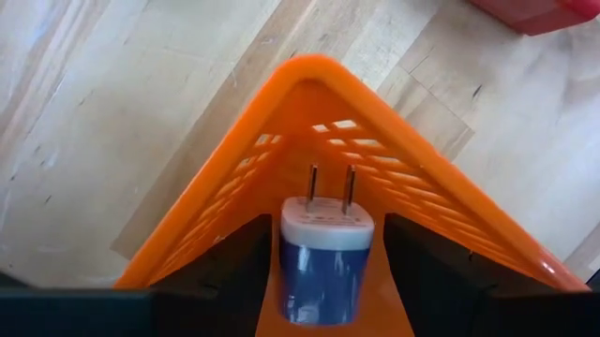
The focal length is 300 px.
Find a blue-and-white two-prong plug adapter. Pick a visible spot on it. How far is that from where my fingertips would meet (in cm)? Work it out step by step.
Where the fingertips would meet: pixel (330, 224), depth ≈ 11.0 cm
Blue-and-white two-prong plug adapter: pixel (326, 255), depth ≈ 7.8 cm
Forward = object depth − fingertip depth = 7.8 − 11.0 = -3.2 cm
Right of the fingertips ≈ -0.4 cm
Down from the fingertips ≈ 0.2 cm
Straight-line distance = √(forward² + right² + down²) = √((-3.2)² + (-0.4)² + 0.2²) = 3.2 cm
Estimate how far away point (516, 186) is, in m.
0.13
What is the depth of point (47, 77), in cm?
10.1
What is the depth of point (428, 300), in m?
0.08
